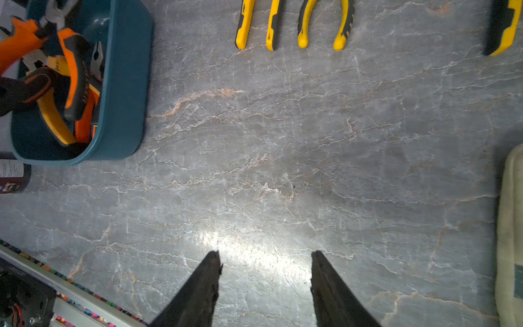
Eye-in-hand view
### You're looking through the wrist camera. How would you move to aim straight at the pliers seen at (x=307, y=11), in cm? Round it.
The offset is 5 cm to the right and 13 cm up.

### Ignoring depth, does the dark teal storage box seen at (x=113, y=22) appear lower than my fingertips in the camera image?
No.

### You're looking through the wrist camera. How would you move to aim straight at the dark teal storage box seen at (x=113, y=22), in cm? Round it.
The offset is 17 cm to the left and 13 cm up.

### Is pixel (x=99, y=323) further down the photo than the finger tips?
Yes.

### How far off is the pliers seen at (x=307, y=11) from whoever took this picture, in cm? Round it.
Roughly 21 cm from the viewpoint.

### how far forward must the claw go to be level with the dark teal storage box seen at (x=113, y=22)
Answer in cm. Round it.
19 cm forward.

